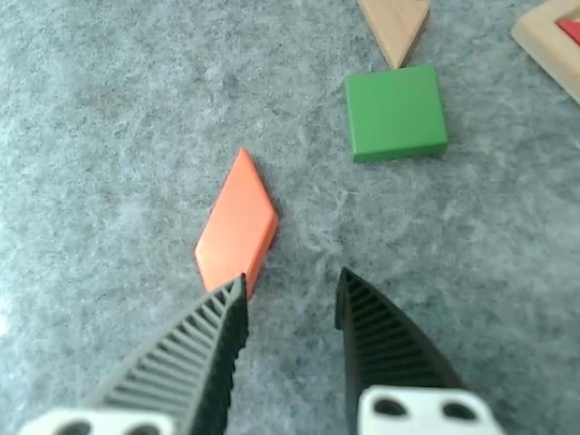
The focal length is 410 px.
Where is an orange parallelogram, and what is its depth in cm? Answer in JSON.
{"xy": [238, 225], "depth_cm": 14.4}
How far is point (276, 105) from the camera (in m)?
0.16
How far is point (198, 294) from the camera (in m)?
0.15
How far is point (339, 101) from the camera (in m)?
0.16
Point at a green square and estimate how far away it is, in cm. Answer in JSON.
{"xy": [397, 112], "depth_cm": 14.4}
